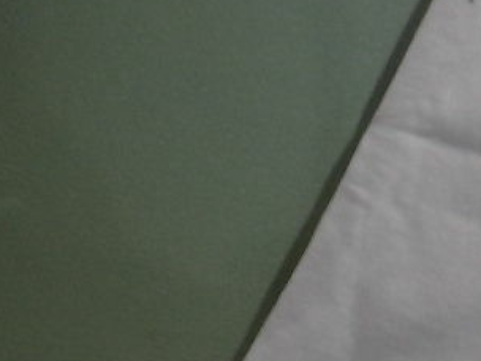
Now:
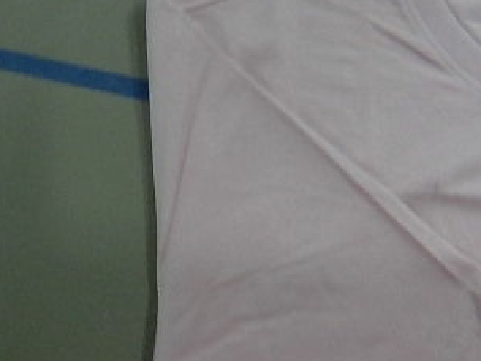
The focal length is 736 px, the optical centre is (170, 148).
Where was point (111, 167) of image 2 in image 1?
out of view
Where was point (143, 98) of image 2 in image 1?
out of view
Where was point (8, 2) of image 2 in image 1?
out of view
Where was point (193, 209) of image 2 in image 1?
out of view
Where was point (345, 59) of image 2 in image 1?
out of view
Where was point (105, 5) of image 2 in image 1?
out of view
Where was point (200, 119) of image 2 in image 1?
out of view
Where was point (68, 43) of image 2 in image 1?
out of view
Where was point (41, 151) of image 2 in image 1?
out of view
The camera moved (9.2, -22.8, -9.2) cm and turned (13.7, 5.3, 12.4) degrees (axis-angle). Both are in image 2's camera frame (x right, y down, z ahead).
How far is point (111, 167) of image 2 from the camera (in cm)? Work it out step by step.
In image 1: out of view, so can't triangulate
Estimated depth ≈ 33.4 cm
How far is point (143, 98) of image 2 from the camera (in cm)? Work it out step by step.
In image 1: out of view, so can't triangulate
Estimated depth ≈ 34.5 cm
